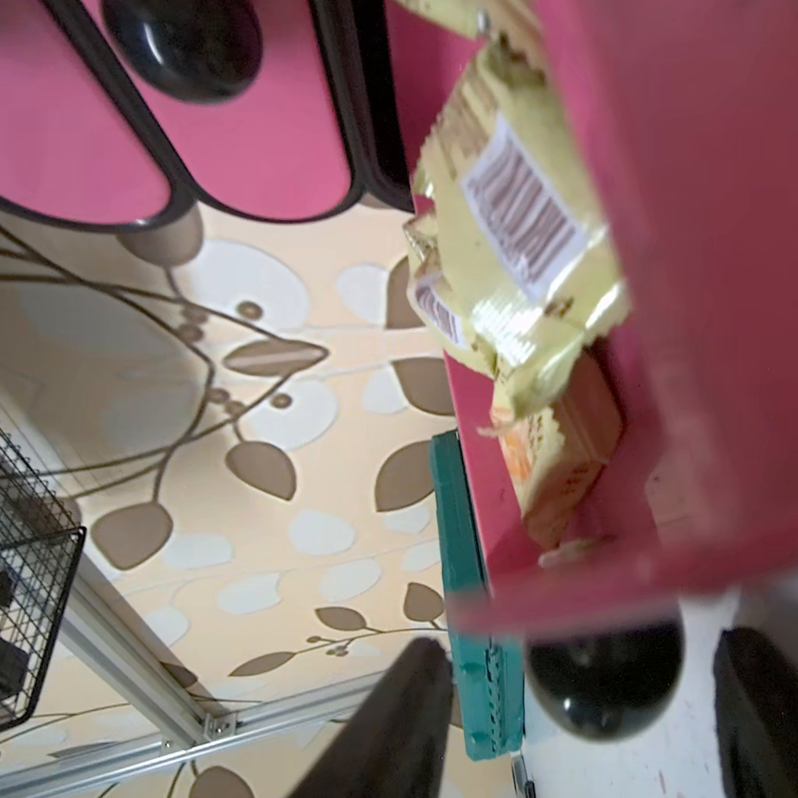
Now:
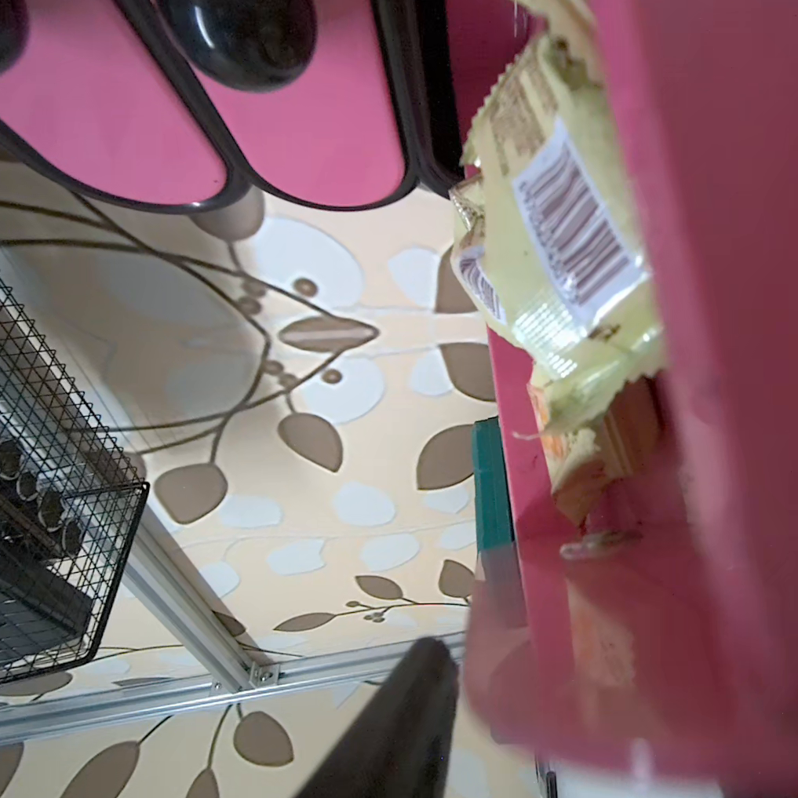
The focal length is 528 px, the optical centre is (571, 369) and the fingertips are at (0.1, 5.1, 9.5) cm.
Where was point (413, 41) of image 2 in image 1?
[354, 57]
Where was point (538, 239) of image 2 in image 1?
[489, 228]
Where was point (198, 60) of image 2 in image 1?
[147, 74]
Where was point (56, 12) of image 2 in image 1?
out of view
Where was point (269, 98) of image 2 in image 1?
[216, 112]
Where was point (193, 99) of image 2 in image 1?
[136, 116]
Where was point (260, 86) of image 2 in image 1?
[208, 100]
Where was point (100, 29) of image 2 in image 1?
[42, 49]
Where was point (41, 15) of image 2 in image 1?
out of view
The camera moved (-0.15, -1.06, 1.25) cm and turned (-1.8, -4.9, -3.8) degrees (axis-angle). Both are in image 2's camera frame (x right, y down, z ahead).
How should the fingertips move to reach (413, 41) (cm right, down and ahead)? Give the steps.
Same point in image 1: (354, 57)
Lens distortion: small, but non-square pixels can throw off triangulation
Depth ≈ 15.3 cm
Right of the camera ≈ -4.6 cm
Down from the camera ≈ -8.9 cm
Offset = (right, down, depth) - fingertips = (-4.6, -8.9, 15.3) - (0.1, 5.1, 9.5) = (-4.7, -14.0, 5.8) cm
Would the fingertips close on that exact spot? no
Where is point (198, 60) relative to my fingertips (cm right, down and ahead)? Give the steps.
Same point in image 1: (147, 74)
Lens distortion: small
Without the rotation = (147, 74) rotated by (1.8, 4.9, 3.8) degrees = (229, 45)
Disparity in x = 229 - 198 = 31 px
Pixels from centre = 229 - 571 = -342 px
Depth = (focal length × move right - pixels from centre × move ahead) / disparity = (528 × (-0.15) - (-342) × 1.25) / 31 = (-79.2 - (-427.5)) / 31 = 348.3 / 31 = 11.2 cm
Right of the camera ≈ -7.9 cm
Down from the camera ≈ -6.1 cm
Offset = (right, down, depth) - fingertips = (-7.9, -6.1, 11.2) - (0.1, 5.1, 9.5) = (-8.0, -11.2, 1.7) cm
Would the fingertips close on that exact spot? no
